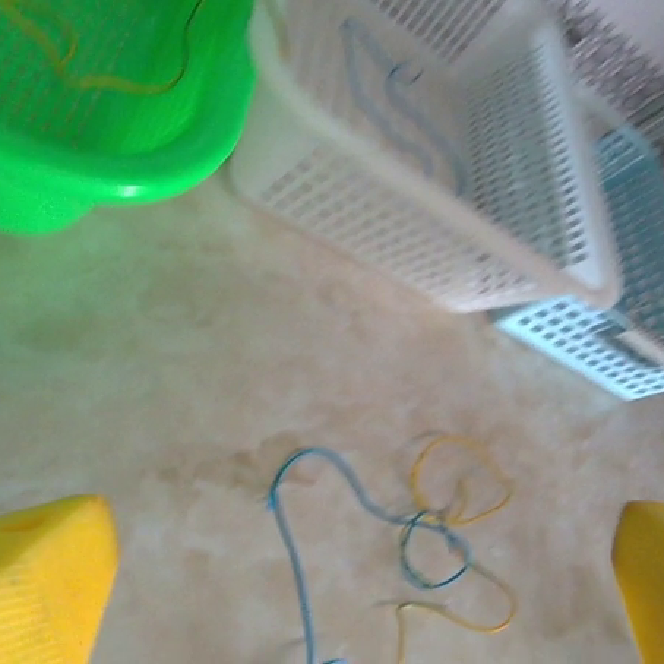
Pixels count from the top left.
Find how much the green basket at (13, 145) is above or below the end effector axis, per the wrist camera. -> 1.8 in up
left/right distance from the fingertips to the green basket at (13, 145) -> 3.8 in to the left
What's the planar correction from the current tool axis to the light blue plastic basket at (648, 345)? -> 8.1 in to the right; 5.1 in down
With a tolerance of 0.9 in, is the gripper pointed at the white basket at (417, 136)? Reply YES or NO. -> NO
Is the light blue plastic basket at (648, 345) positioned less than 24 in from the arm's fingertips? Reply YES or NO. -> YES
